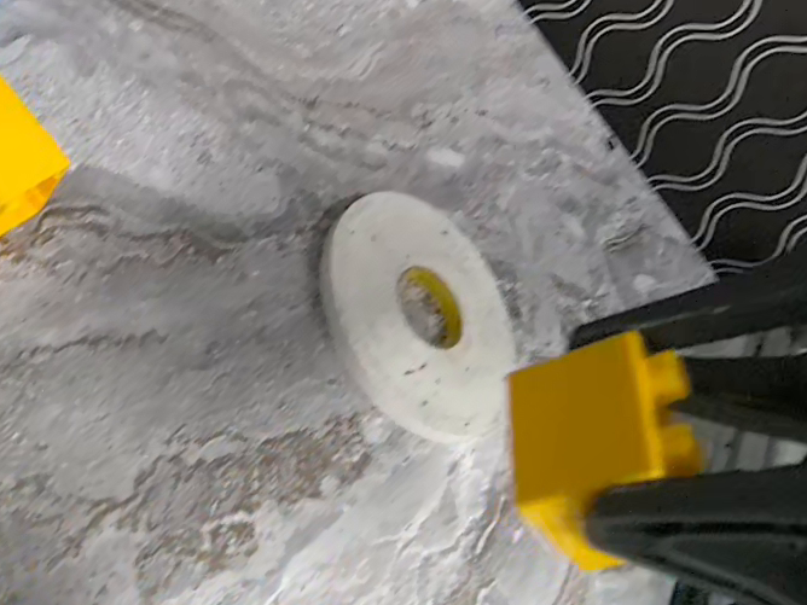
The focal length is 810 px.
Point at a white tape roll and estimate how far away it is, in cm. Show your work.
Position in the image: (400, 259)
Endpoints: (368, 196), (468, 439)
Size in pixels = sqrt((468 - 368)^2 + (439 - 196)^2) = 263 px
True size ≈ 12.0 cm
Distance from the camera = focal length * true size / size in pixels = 810 * 12.0 / 263 = 37.0 cm
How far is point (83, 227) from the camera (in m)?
0.309
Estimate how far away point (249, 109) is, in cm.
39.1
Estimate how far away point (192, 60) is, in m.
0.381
